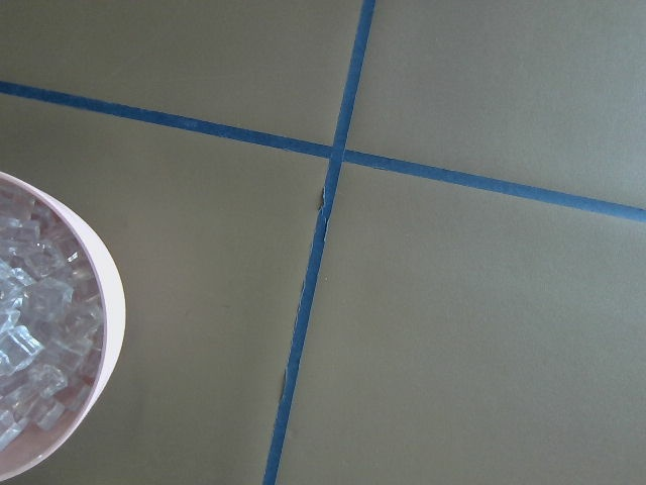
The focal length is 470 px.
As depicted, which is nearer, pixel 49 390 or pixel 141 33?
pixel 49 390

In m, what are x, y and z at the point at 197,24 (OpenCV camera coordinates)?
(-0.103, -0.176, 0.380)

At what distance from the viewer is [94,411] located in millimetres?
386

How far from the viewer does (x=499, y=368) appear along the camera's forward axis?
0.380m

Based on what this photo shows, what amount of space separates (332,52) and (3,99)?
273 mm

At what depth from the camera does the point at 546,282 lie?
0.379m

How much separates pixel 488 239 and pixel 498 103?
11.0 cm

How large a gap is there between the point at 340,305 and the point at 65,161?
0.836 feet

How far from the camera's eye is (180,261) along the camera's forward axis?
0.382 meters

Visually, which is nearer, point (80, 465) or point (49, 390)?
point (49, 390)

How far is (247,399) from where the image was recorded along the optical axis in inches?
15.06

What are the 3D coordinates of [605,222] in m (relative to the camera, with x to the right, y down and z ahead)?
(0.228, -0.015, 0.378)

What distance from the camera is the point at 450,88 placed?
1.239 ft

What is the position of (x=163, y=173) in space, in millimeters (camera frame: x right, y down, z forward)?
(-132, -55, 381)

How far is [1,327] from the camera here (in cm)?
31.9

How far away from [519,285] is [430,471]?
0.168 m

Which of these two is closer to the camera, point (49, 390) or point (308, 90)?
point (49, 390)

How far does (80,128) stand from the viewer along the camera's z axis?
0.382m

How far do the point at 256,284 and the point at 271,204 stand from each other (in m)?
0.066

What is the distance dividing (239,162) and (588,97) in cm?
28.7

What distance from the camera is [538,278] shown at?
14.91 inches
